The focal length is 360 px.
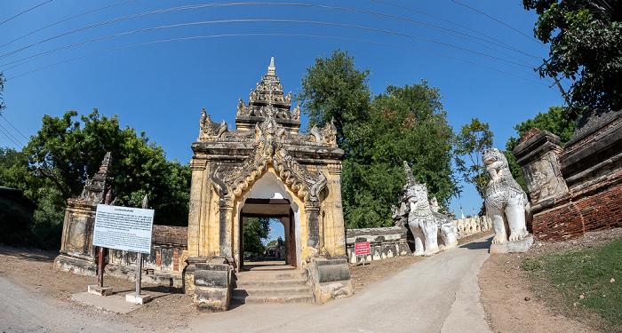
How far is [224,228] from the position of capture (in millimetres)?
9539

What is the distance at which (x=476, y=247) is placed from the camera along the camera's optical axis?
12555 mm

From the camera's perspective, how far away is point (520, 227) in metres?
9.27

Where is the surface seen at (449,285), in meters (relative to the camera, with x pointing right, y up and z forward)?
(3.20, -2.76, 8.27)

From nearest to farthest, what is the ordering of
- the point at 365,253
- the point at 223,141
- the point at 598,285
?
the point at 598,285
the point at 223,141
the point at 365,253

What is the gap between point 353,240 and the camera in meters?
15.7

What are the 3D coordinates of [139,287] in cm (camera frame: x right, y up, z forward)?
(-422, -296, 876)

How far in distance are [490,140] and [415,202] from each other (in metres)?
23.9

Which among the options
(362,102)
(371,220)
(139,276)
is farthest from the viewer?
(362,102)

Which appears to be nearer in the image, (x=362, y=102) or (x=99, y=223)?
(x=99, y=223)

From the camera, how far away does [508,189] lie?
9445 mm

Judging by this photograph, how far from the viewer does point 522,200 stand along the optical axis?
9320mm

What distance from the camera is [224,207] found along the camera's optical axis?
9.62 metres

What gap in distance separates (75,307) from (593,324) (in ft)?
30.7

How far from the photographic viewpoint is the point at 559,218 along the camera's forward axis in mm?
8461

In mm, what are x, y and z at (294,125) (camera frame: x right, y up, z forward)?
(-613, 1525, 13320)

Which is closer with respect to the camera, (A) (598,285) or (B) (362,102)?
(A) (598,285)

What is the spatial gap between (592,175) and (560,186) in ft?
2.23

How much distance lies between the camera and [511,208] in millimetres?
9328

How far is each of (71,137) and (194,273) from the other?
57.7 feet

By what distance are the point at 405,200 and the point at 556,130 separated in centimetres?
2141

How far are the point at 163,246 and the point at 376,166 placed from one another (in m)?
15.7
